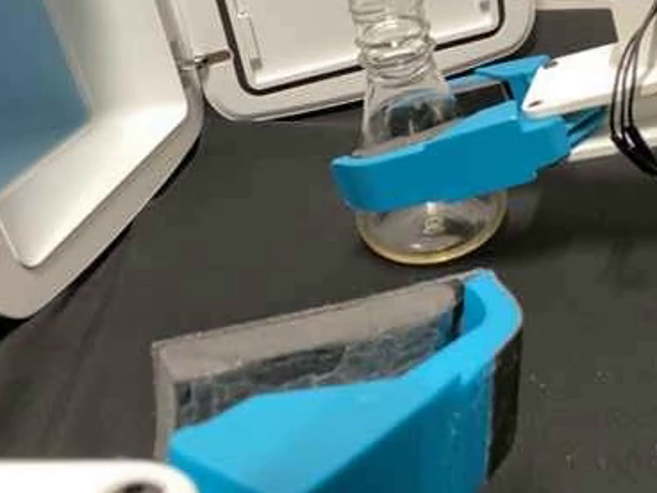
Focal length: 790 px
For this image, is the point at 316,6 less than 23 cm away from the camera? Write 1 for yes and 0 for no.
0
